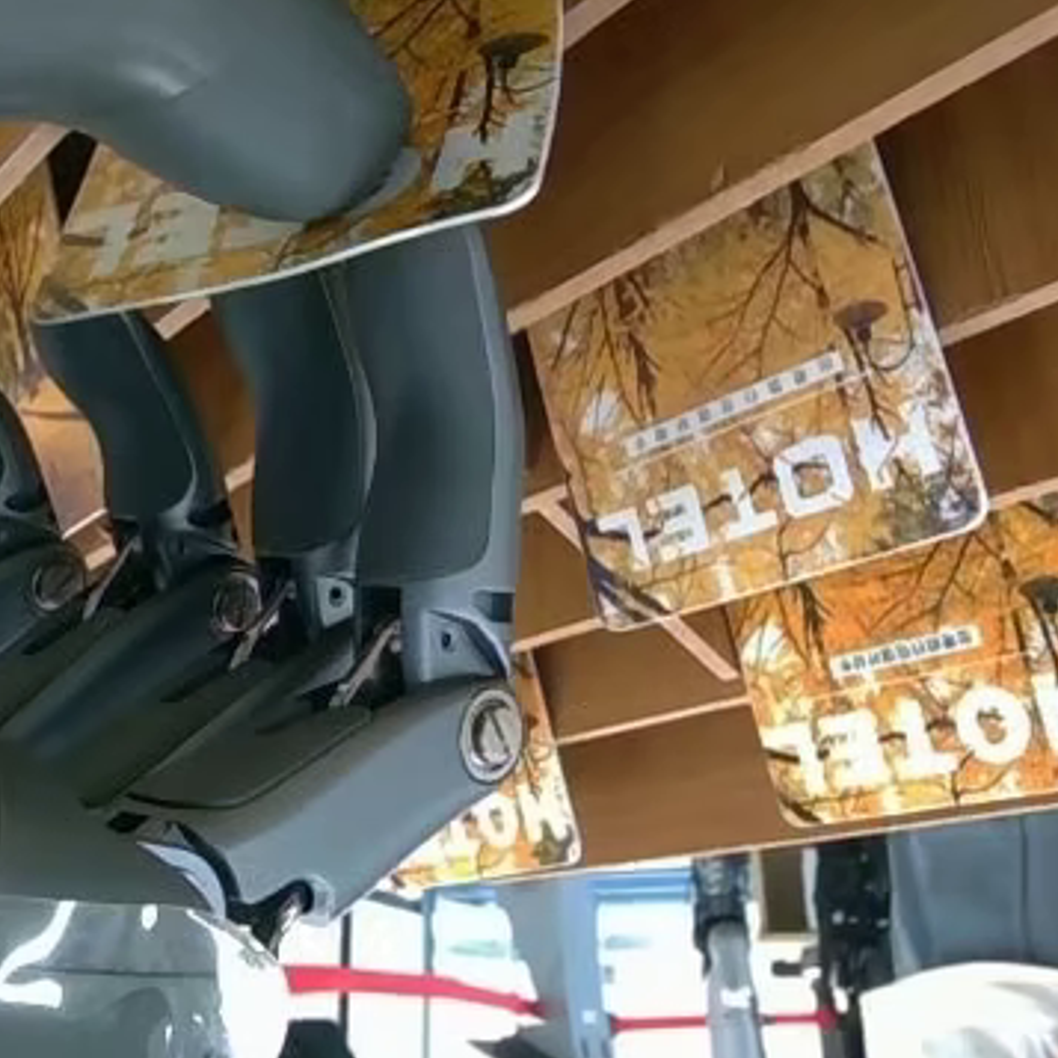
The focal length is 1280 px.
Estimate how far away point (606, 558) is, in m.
0.17
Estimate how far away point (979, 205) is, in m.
0.14
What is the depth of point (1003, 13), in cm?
11.7
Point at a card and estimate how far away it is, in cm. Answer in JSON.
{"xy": [748, 389], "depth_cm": 15.6}
